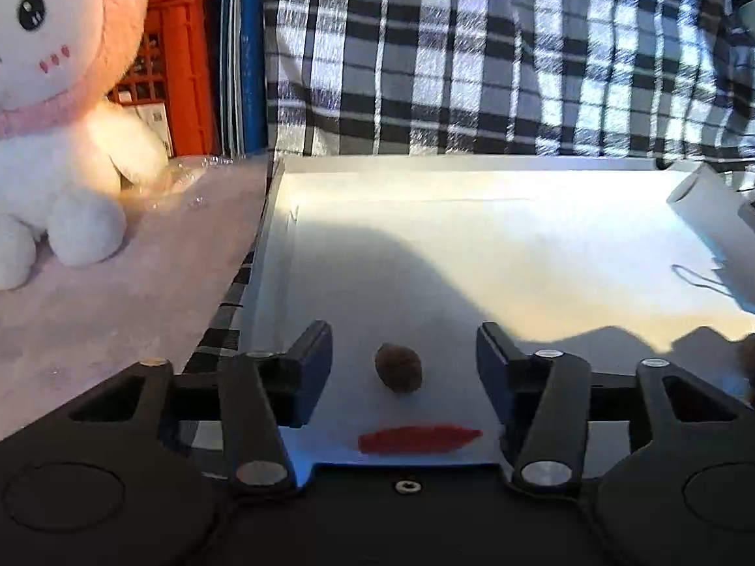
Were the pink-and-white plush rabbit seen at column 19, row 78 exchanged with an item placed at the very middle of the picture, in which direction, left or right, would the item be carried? left
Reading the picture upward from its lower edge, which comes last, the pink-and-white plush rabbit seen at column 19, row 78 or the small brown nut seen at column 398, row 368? the pink-and-white plush rabbit
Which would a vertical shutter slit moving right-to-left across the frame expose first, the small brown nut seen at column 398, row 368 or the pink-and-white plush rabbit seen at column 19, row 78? the small brown nut
